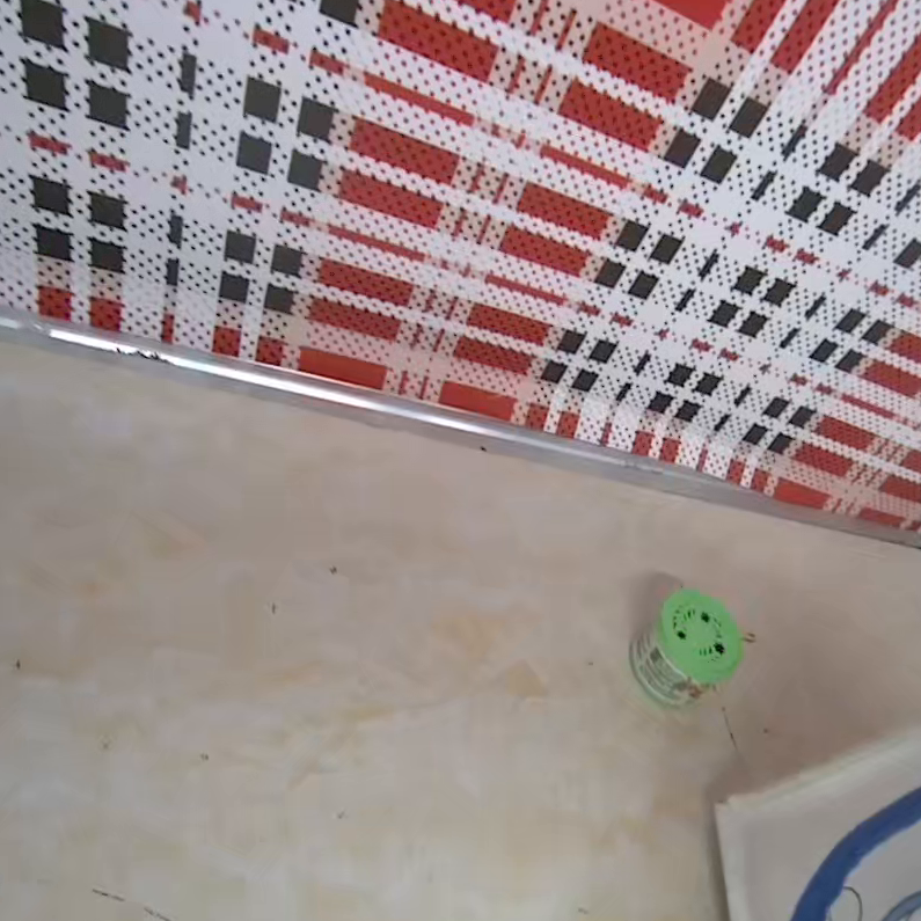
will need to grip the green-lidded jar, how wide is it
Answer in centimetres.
~8.2 cm
